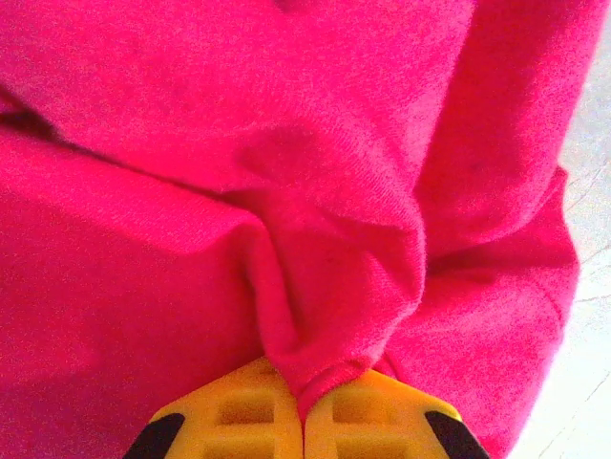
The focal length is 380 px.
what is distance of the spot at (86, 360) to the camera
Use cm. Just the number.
9.4
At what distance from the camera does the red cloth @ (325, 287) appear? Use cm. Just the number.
8.3
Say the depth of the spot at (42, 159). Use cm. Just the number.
8.4
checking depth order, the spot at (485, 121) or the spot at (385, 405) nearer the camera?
spot at (385, 405)
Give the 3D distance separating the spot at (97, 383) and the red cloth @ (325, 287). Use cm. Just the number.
6.5
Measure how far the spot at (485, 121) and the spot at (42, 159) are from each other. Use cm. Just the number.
10.5
